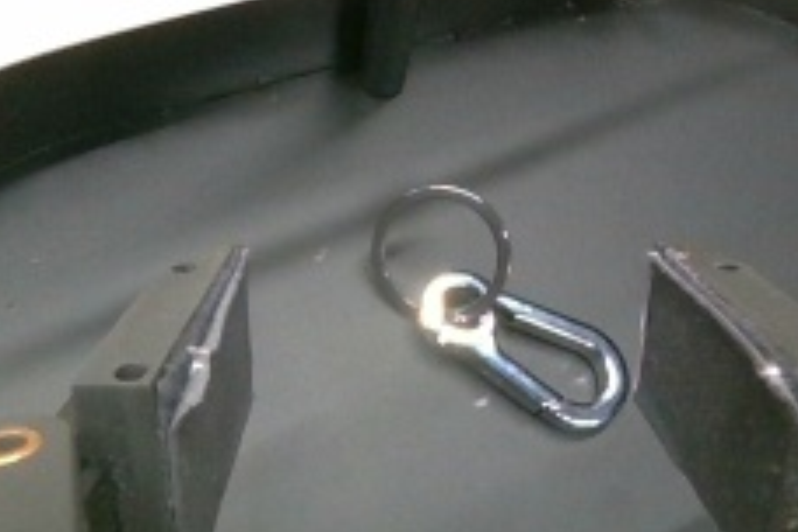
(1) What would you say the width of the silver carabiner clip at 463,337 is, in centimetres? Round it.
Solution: 2 cm
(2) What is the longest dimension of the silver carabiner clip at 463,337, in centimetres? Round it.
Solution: 5 cm
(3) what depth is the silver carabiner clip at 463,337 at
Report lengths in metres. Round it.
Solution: 0.17 m
